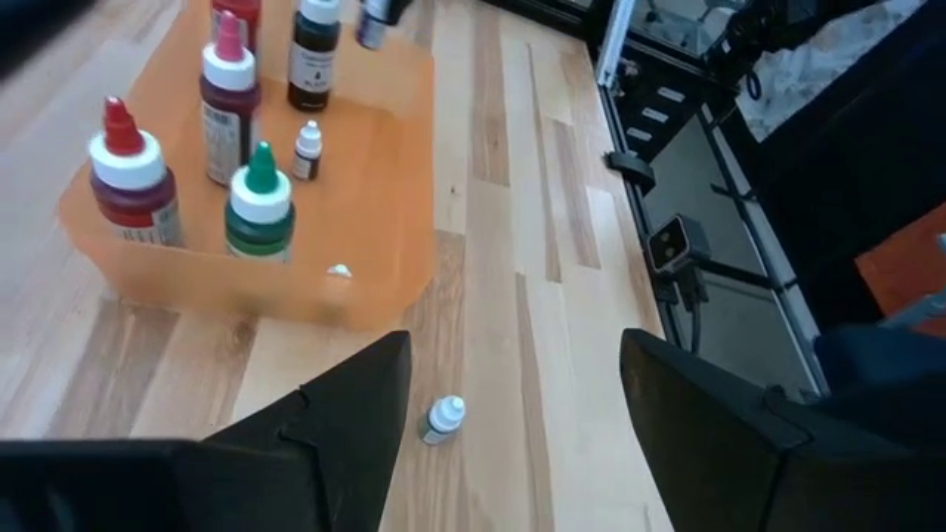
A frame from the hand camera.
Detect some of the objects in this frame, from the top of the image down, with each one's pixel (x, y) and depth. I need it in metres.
- dark brown bottle: [317, 24]; 0.355 m
- red bottle: [231, 92]; 0.283 m
- small white bottle: [308, 151]; 0.350 m
- red bottle: [132, 185]; 0.219 m
- green bottle: [259, 210]; 0.231 m
- orange tray: [364, 238]; 0.362 m
- small white bottle: [445, 417]; 0.267 m

